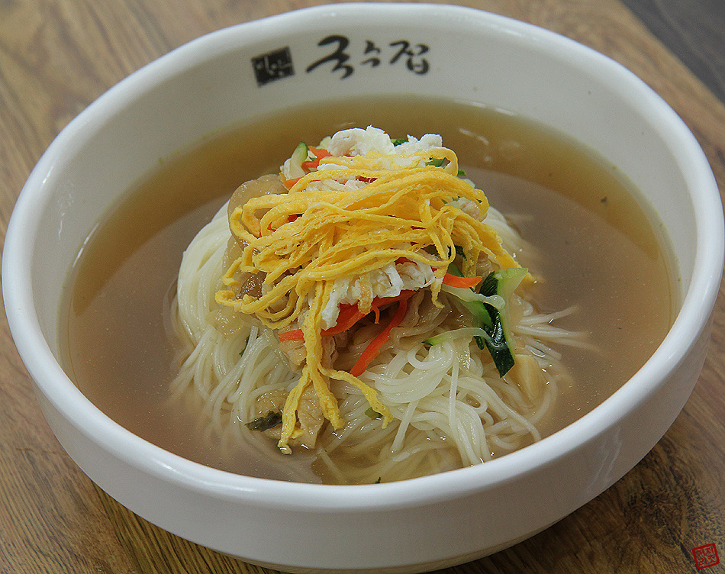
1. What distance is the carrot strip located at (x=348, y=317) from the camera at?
The carrot strip located at (x=348, y=317) sits about 300 millimeters away.
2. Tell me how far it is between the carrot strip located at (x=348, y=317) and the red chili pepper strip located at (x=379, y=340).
It comes to 13 millimeters.
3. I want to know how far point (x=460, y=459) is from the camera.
Looks like 307 millimeters.
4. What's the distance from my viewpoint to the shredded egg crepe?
The shredded egg crepe sits about 292 millimeters away.
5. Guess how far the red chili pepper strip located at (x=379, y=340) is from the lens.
Approximately 308 millimeters.
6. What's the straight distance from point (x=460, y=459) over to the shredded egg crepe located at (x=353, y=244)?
My estimate is 64 millimeters.
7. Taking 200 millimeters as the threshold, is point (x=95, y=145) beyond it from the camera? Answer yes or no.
yes
